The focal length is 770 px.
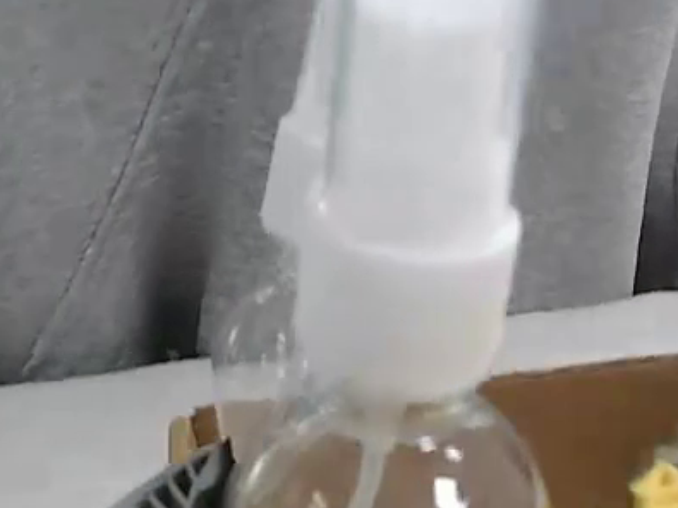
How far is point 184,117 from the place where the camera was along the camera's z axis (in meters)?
0.35

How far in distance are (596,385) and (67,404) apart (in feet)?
0.77

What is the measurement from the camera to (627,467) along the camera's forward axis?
271mm

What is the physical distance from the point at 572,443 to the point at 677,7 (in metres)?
0.22

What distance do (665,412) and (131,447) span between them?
0.21m

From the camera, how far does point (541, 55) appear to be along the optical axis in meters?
0.36

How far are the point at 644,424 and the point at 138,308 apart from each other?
235 mm

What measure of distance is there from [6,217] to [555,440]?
0.846 feet

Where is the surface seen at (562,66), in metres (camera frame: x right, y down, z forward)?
(0.101, -0.085, 0.364)

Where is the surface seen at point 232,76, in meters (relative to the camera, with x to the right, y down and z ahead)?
(-0.046, -0.077, 0.341)

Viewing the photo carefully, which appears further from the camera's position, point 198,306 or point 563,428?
point 198,306

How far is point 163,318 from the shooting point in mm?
385

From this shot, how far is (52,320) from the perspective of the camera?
0.38 metres

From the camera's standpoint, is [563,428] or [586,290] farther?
[586,290]

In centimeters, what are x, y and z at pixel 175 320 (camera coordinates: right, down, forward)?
(-8.2, 3.3, 38.6)

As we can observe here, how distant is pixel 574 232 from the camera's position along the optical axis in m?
0.39

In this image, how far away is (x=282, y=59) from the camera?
34.0 centimetres

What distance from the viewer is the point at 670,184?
402mm

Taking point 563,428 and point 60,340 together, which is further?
point 60,340

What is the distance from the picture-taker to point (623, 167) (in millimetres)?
389
